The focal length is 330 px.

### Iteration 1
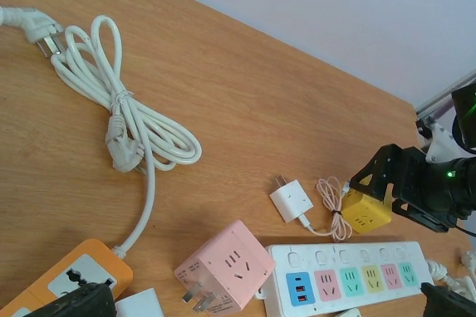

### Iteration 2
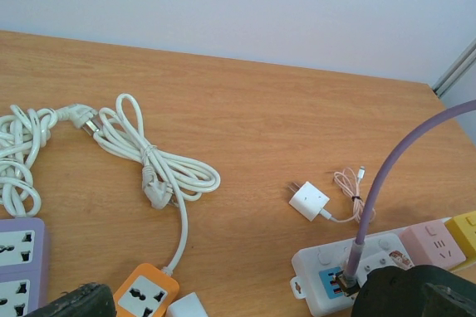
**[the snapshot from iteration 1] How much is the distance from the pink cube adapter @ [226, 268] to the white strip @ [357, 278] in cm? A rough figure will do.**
Just about 20 cm.

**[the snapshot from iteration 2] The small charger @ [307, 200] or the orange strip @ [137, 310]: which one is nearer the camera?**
The orange strip is the nearer one.

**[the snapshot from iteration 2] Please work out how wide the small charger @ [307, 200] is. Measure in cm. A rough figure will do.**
Approximately 4 cm.

